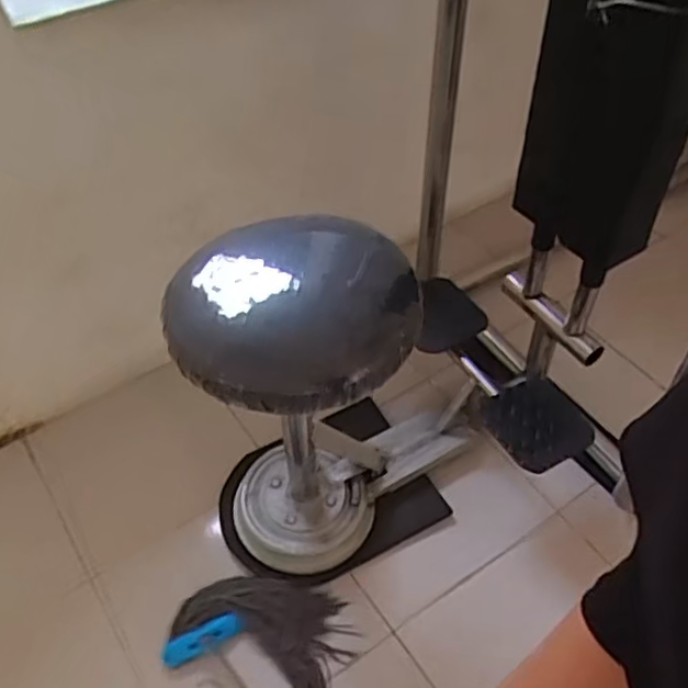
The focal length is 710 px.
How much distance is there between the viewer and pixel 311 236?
1008 mm

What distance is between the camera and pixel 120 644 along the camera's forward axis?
1184 millimetres

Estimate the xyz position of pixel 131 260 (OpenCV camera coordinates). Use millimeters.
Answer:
(-481, -189, 1611)

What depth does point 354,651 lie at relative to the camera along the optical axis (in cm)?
121.6

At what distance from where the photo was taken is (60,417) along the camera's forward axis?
154.4 centimetres

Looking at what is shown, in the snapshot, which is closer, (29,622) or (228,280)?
(228,280)

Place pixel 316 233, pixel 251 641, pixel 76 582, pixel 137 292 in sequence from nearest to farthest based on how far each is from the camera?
1. pixel 316 233
2. pixel 251 641
3. pixel 76 582
4. pixel 137 292

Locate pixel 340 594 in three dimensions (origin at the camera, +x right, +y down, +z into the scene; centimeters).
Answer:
(-0.6, 44.5, 126.7)

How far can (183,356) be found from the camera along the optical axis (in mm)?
870

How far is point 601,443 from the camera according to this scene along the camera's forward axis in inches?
51.38

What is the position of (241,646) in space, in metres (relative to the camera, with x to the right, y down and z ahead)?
(-0.172, 0.509, 1.196)

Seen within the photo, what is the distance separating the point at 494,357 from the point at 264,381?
75.9 cm

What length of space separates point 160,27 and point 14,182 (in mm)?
371

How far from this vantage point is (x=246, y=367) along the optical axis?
2.850ft

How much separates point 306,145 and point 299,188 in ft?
0.419

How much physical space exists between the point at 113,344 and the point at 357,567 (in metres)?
0.683

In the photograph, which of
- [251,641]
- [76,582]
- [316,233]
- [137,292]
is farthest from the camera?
[137,292]

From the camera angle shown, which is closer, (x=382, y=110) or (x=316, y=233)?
(x=316, y=233)

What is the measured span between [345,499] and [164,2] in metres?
0.899

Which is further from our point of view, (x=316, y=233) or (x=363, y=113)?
(x=363, y=113)

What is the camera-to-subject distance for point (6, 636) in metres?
1.188

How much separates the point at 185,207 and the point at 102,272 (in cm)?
23.9

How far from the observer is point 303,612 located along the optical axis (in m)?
1.226
